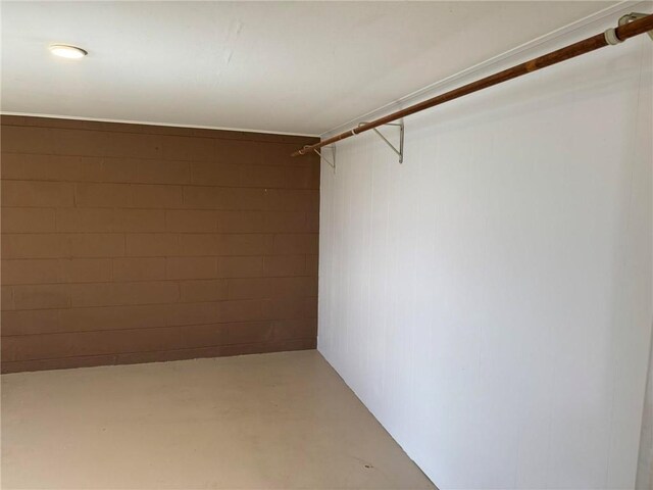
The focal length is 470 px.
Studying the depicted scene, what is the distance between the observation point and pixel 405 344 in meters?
2.86

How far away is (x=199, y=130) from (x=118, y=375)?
7.34 ft

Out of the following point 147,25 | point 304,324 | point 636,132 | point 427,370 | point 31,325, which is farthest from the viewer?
point 304,324

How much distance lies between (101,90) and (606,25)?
103 inches

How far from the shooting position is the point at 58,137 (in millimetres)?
3846

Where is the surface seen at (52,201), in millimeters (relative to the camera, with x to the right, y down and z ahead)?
(-2278, -361, 3877)

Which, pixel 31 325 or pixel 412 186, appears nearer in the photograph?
pixel 412 186

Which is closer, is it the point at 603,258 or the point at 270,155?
the point at 603,258

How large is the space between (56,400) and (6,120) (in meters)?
2.23

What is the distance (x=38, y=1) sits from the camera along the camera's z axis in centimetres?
150

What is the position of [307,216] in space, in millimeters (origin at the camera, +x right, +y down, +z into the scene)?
(-186, -276, 4594)

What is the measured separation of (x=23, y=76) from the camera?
8.25 feet

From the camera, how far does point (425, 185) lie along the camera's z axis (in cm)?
259

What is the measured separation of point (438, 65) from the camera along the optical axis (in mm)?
2123

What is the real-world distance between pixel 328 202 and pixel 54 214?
2339 mm

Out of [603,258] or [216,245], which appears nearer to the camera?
[603,258]

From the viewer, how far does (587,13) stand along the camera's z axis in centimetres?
150

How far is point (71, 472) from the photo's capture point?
102 inches

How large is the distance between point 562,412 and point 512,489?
0.49 meters

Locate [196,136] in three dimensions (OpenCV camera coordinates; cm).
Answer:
(-117, -97, 418)

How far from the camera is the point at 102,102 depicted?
320 cm

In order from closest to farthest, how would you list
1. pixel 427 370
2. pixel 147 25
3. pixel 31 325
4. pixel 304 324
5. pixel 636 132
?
1. pixel 636 132
2. pixel 147 25
3. pixel 427 370
4. pixel 31 325
5. pixel 304 324

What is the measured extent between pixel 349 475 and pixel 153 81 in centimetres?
243
